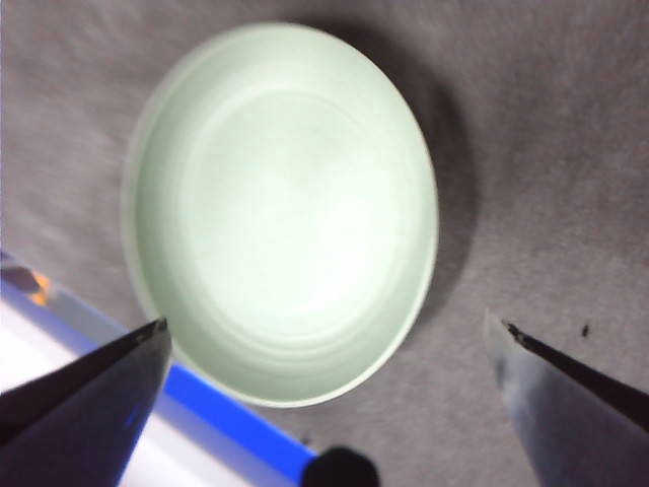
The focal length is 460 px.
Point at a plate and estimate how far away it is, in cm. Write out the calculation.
Location: (285, 208)
Edges: (279, 23), (279, 407)
Span in the image = 407 − 23 = 384 px
True span ≈ 20.3 cm
Distance = focal length × true span / span in the image = 460 × 20.3 / 384 = 24.3 cm
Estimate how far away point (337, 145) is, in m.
0.247
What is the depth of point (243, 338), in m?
0.286
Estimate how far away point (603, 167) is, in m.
0.191
